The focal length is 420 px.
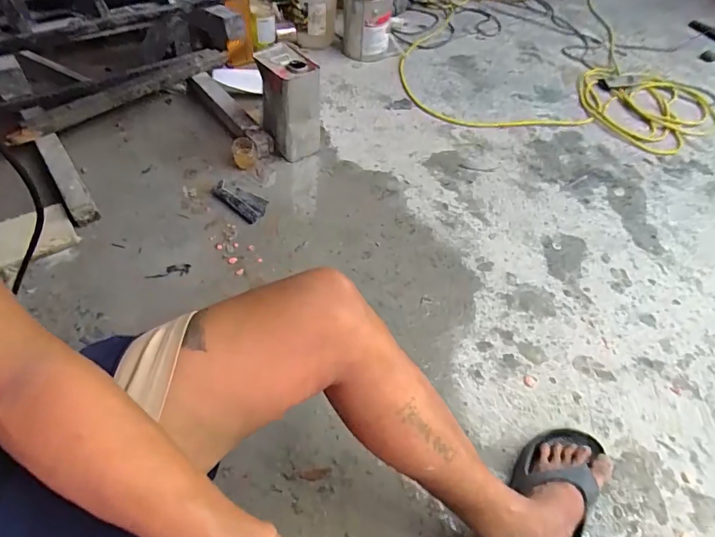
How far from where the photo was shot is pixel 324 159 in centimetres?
113.6

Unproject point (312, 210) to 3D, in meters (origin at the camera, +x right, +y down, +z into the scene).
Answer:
(-0.110, -0.143, 1.022)

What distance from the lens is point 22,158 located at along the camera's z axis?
0.968 metres

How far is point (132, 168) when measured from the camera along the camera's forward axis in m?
1.060

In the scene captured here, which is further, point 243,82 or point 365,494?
point 243,82

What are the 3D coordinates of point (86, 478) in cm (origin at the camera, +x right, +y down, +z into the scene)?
(-19.9, 15.3, 30.9)

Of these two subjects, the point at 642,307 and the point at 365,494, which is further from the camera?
the point at 642,307

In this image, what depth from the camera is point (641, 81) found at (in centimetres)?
153.1

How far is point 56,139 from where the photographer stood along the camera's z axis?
39.51 inches

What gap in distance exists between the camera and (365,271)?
0.915 meters

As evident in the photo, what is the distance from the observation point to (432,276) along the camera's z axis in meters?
0.922

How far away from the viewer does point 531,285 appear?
93.9 cm

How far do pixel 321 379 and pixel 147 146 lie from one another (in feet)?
3.210

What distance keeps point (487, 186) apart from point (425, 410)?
0.778 metres

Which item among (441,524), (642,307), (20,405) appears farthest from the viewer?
(642,307)

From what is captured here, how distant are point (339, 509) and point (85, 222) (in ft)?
2.582

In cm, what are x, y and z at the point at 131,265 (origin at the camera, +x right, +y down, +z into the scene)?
(-47.2, -0.7, 86.6)

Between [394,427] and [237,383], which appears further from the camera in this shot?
[394,427]

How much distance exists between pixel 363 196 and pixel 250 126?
36.8cm

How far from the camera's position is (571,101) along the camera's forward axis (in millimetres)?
1414

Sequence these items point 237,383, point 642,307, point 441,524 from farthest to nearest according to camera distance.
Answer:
point 642,307 → point 441,524 → point 237,383

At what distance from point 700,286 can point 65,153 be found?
151.9 cm

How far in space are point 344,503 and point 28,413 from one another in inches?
18.93
